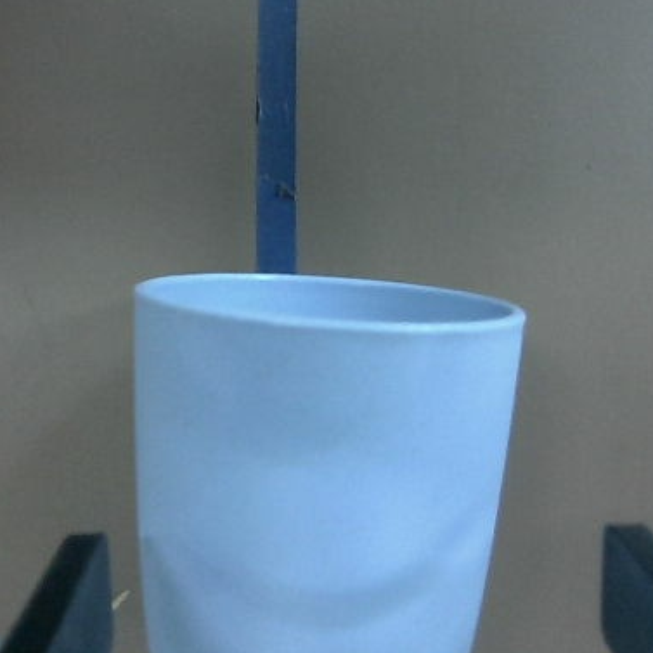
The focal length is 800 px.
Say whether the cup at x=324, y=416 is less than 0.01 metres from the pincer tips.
No

